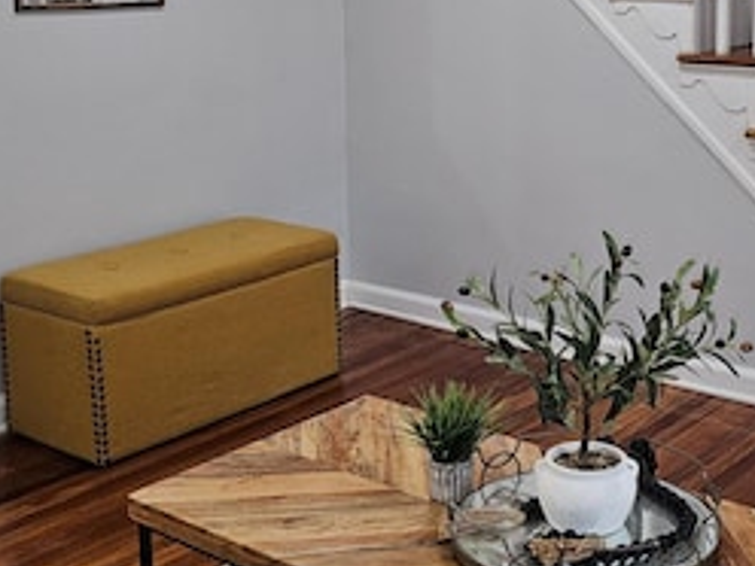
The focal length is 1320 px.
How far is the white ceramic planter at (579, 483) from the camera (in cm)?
183.1
